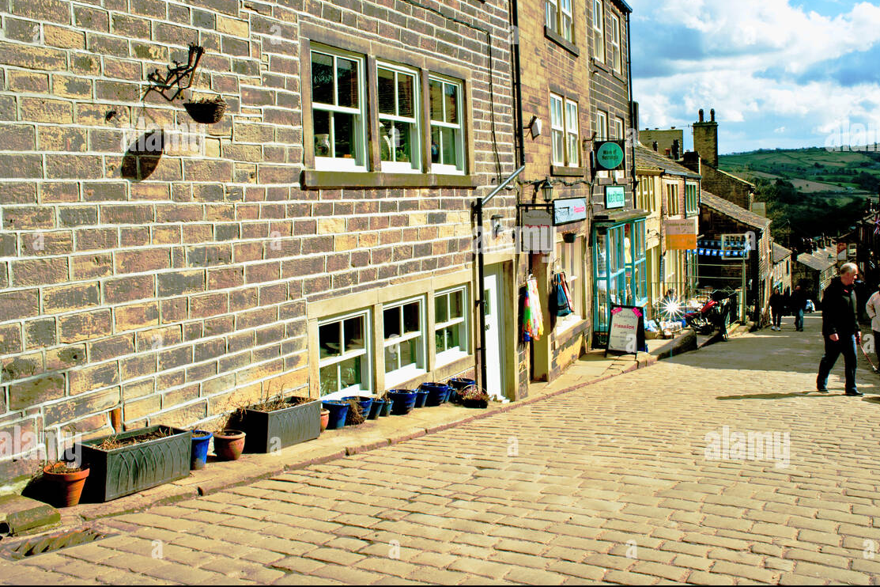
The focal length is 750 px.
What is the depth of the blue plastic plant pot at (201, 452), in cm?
645.3
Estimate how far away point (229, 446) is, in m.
6.785
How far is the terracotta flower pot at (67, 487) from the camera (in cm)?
534.8
